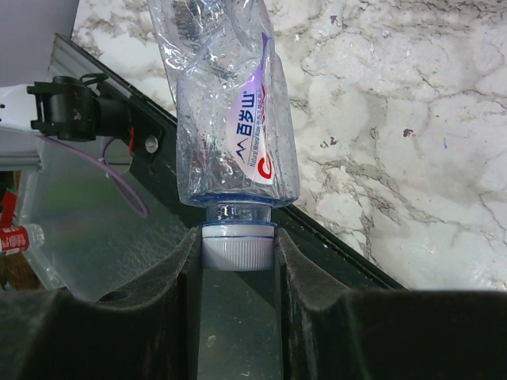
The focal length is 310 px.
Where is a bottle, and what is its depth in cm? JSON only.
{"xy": [20, 237], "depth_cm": 72.2}
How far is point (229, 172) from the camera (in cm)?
12.1
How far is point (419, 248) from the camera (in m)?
0.323
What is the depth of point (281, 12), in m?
0.377
